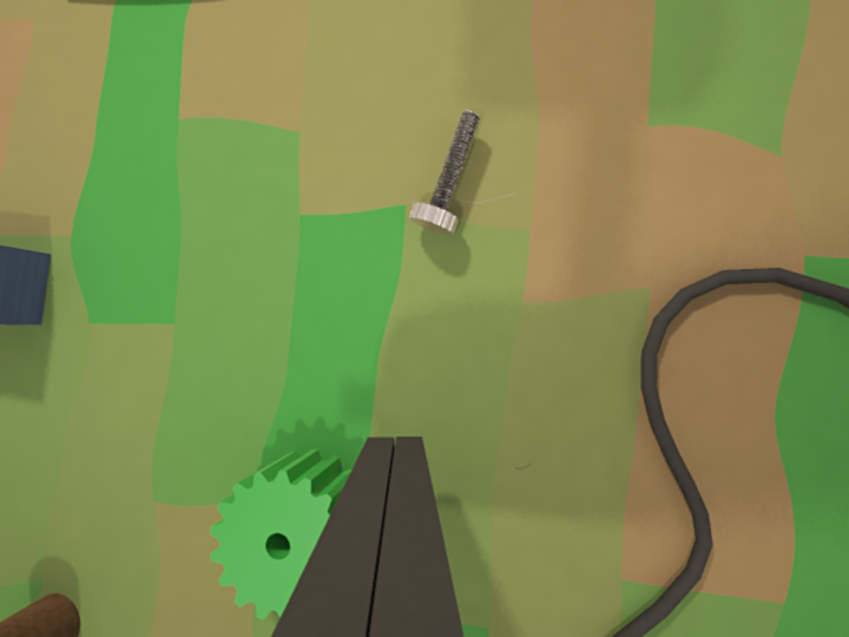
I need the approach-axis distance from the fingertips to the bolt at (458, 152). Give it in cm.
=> That'd be 3.9 cm.
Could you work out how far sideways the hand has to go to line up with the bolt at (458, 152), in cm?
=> My estimate is 1.8 cm right.
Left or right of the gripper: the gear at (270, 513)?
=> Pretty sure it's left.
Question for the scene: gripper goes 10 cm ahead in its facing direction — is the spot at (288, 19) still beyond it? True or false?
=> false
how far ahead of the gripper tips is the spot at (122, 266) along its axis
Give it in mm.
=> About 52 mm, forward only.
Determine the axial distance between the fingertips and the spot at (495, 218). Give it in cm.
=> Something like 3.9 cm.
